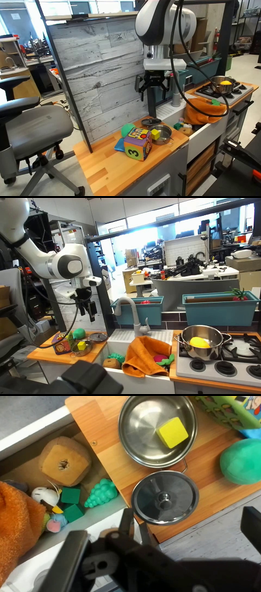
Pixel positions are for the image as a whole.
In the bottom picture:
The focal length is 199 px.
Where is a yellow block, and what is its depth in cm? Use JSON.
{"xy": [172, 433], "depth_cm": 25.2}
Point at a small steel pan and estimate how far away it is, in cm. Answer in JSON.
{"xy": [142, 448], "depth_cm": 27.3}
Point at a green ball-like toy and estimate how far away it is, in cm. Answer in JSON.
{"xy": [246, 461], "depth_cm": 25.0}
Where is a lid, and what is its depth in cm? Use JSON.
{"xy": [165, 497], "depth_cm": 29.3}
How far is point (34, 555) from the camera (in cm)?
30.5
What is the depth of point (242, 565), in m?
0.089
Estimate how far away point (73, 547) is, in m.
0.100
